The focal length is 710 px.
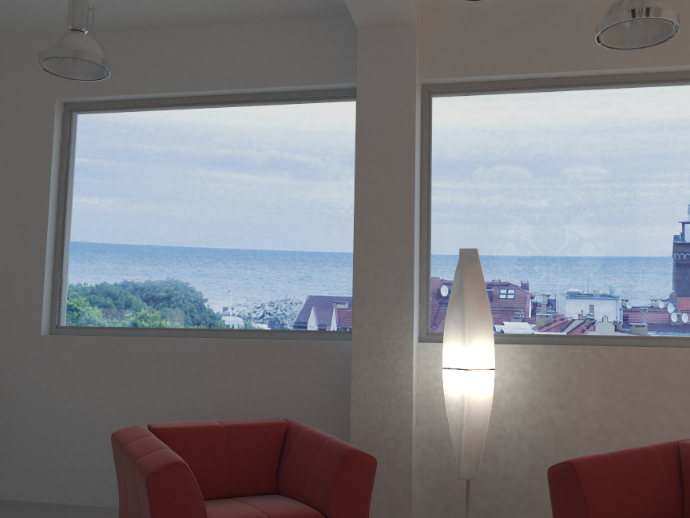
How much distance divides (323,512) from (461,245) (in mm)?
2100

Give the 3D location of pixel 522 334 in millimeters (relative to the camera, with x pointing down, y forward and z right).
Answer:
(499, 4656, 1175)

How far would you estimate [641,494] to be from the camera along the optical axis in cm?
333

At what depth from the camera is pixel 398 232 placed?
4592 mm

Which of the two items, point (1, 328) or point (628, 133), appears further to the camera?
point (1, 328)

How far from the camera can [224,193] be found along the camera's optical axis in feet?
17.2

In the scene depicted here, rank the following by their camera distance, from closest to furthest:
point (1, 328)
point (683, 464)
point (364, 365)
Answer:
point (683, 464), point (364, 365), point (1, 328)

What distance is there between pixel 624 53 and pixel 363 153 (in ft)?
5.99

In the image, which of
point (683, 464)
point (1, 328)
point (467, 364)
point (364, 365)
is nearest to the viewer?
point (683, 464)

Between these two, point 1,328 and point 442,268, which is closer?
point 442,268

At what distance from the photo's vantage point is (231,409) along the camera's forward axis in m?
4.92

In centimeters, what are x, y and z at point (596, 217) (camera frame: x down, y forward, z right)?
(-28, 465, 167)

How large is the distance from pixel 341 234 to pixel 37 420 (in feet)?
8.56

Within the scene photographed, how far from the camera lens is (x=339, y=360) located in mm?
4791

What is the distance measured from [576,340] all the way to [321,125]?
7.59 ft

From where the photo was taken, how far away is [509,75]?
4.76 m

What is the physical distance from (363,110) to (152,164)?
1740 mm

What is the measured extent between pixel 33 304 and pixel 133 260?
2.68ft

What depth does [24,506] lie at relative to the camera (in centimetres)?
504

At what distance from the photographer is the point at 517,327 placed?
4.68m

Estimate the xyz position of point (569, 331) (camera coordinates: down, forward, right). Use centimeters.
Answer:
(47, 461, 147)

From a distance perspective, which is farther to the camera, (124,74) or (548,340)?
(124,74)

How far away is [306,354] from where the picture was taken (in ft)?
15.9
